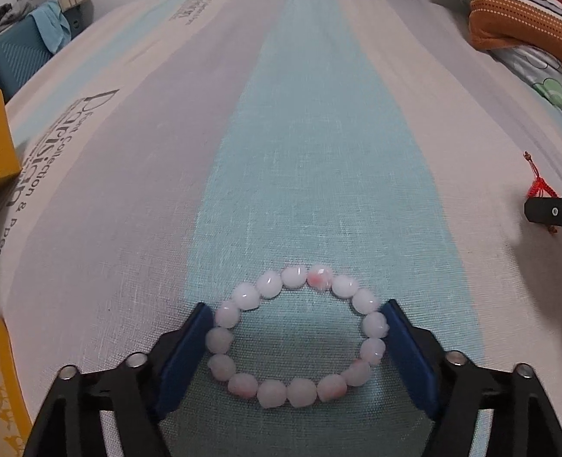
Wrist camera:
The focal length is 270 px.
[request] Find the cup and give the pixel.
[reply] Not visible.
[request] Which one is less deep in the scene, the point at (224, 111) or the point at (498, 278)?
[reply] point at (498, 278)
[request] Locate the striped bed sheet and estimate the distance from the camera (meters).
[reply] (319, 150), 0.172 metres
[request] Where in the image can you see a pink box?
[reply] Not in view.
